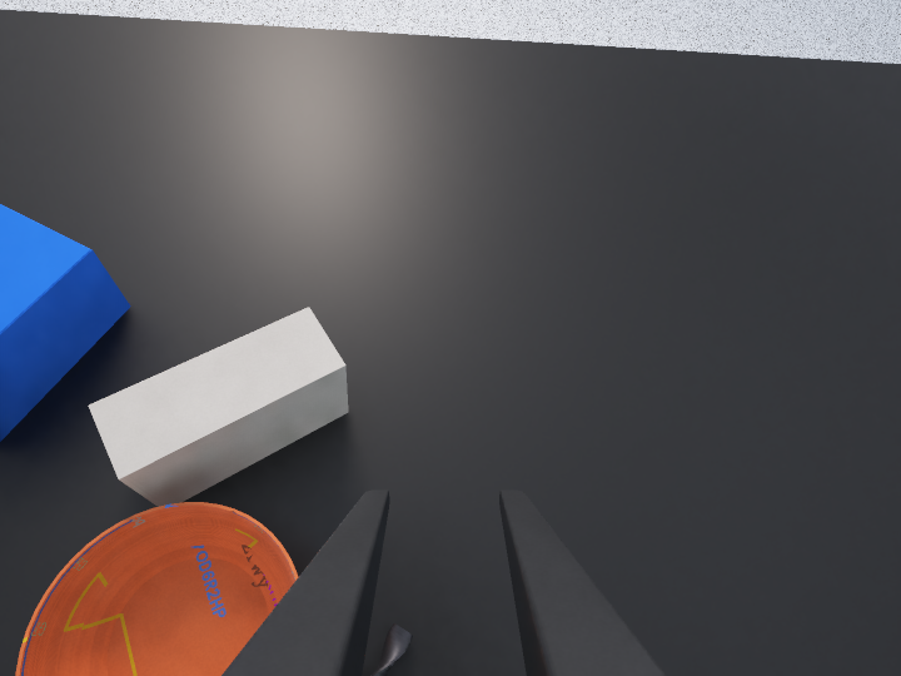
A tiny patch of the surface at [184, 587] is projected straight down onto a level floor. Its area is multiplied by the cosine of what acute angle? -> roughly 0°
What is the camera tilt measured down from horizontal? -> roughly 60°
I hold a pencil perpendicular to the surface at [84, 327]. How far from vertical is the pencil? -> roughly 90°
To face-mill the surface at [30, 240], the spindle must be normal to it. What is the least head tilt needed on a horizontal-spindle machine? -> roughly 90°
